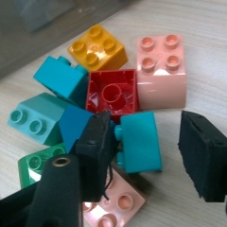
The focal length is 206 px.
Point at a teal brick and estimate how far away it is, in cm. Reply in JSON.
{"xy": [139, 141], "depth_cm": 11.2}
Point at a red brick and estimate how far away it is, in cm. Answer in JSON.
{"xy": [112, 94], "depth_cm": 13.9}
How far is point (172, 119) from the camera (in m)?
0.14
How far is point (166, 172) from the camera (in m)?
0.14
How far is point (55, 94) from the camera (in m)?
0.16
